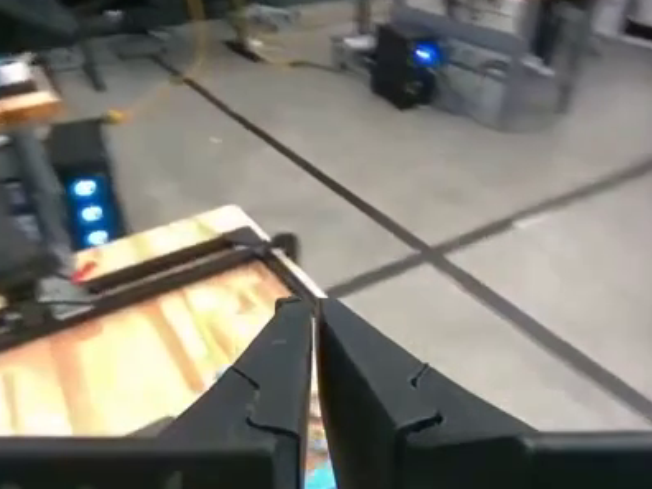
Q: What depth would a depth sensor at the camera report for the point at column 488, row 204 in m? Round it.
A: Approximately 2.8 meters
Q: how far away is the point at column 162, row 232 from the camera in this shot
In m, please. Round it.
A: Approximately 1.0 meters
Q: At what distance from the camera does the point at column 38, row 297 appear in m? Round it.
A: Approximately 0.7 meters
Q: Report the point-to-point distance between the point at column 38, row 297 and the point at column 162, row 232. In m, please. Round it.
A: Approximately 0.3 meters
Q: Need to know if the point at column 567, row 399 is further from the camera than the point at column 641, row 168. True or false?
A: False
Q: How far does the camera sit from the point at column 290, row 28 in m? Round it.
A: Approximately 5.5 meters
